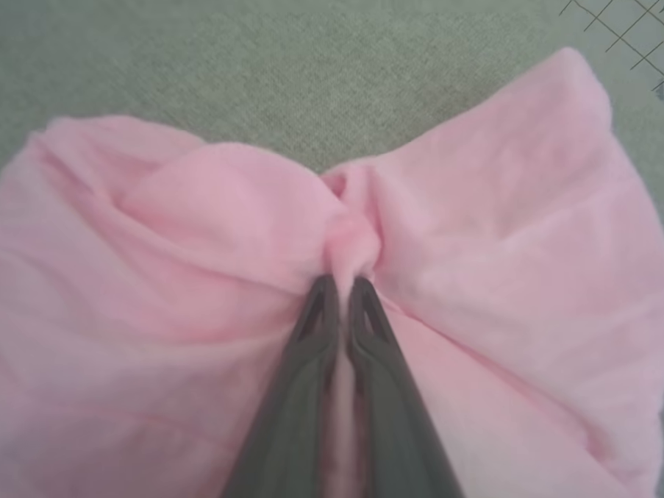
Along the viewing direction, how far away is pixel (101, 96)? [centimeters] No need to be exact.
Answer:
Close to 12 centimeters.
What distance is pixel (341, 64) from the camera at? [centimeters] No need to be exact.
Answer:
It's 14 centimeters away.
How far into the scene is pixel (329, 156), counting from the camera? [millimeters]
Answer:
Around 129 millimeters.
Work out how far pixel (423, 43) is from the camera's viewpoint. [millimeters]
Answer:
157 millimeters from the camera.
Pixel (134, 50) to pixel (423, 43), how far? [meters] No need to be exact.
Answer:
Looks like 0.12 meters.
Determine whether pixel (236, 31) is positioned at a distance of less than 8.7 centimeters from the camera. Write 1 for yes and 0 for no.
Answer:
0
